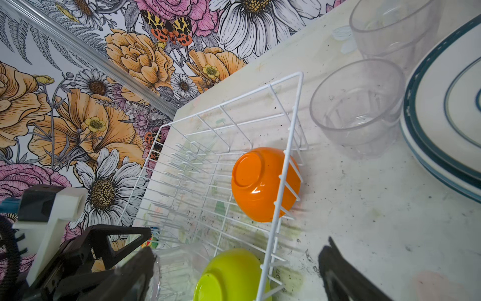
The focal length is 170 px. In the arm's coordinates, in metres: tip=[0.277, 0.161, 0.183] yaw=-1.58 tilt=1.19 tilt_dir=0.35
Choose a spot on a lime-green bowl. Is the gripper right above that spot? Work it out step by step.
Lime-green bowl: at (229, 279)
Spot straight below the gripper: (328, 267)
Error right in the picture ≈ -0.097 m
Error up in the picture ≈ -0.011 m
Picture right, in the arm's axes = (cos(yaw), sin(yaw)) = (cos(-1.58), sin(-1.58)) = (-0.009, -1.000)
Picture up, in the arm's axes = (-sin(yaw), cos(yaw)) = (1.000, -0.009)
Move = error right × picture right + error up × picture up = -0.097 × (-0.009, -1.000) + (-0.011) × (1.000, -0.009) = (-0.010, 0.097) m
New position = tip + move = (0.277, 0.161) + (-0.010, 0.097) = (0.267, 0.258) m
Distance to move = √((-0.010)² + 0.097²) = 0.098 m
Lined up (within 0.02 m)? 0.098 ≥ 0.02, so no
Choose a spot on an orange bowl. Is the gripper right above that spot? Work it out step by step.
Orange bowl: at (258, 167)
Spot straight below the gripper: (328, 267)
Error right in the picture ≈ -0.038 m
Error up in the picture ≈ 0.111 m
Picture right, in the arm's axes = (cos(yaw), sin(yaw)) = (cos(-1.58), sin(-1.58)) = (-0.009, -1.000)
Picture up, in the arm's axes = (-sin(yaw), cos(yaw)) = (1.000, -0.009)
Move = error right × picture right + error up × picture up = -0.038 × (-0.009, -1.000) + 0.111 × (1.000, -0.009) = (0.111, 0.037) m
New position = tip + move = (0.277, 0.161) + (0.111, 0.037) = (0.388, 0.198) m
Distance to move = √(0.111² + 0.037²) = 0.117 m
Lined up (within 0.02 m)? 0.117 ≥ 0.02, so no
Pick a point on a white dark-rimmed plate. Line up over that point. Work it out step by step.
White dark-rimmed plate: at (430, 111)
Spot straight below the gripper: (328, 267)
Error right in the picture ≈ 0.143 m
Error up in the picture ≈ 0.121 m
Picture right, in the arm's axes = (cos(yaw), sin(yaw)) = (cos(-1.58), sin(-1.58)) = (-0.009, -1.000)
Picture up, in the arm's axes = (-sin(yaw), cos(yaw)) = (1.000, -0.009)
Move = error right × picture right + error up × picture up = 0.143 × (-0.009, -1.000) + 0.121 × (1.000, -0.009) = (0.120, -0.144) m
New position = tip + move = (0.277, 0.161) + (0.120, -0.144) = (0.397, 0.017) m
Distance to move = √(0.120² + (-0.144)²) = 0.187 m
Lined up before the move (within 0.02 m)? 0.187 ≥ 0.02, so no
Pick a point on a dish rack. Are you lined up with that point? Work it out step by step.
Dish rack: at (189, 210)
Spot straight below the gripper: (328, 267)
Error right in the picture ≈ -0.311 m
Error up in the picture ≈ 0.131 m
Picture right, in the arm's axes = (cos(yaw), sin(yaw)) = (cos(-1.58), sin(-1.58)) = (-0.009, -1.000)
Picture up, in the arm's axes = (-sin(yaw), cos(yaw)) = (1.000, -0.009)
Move = error right × picture right + error up × picture up = -0.311 × (-0.009, -1.000) + 0.131 × (1.000, -0.009) = (0.134, 0.310) m
New position = tip + move = (0.277, 0.161) + (0.134, 0.310) = (0.411, 0.471) m
Distance to move = √(0.134² + 0.310²) = 0.338 m
Lined up (within 0.02 m)? 0.338 ≥ 0.02, so no
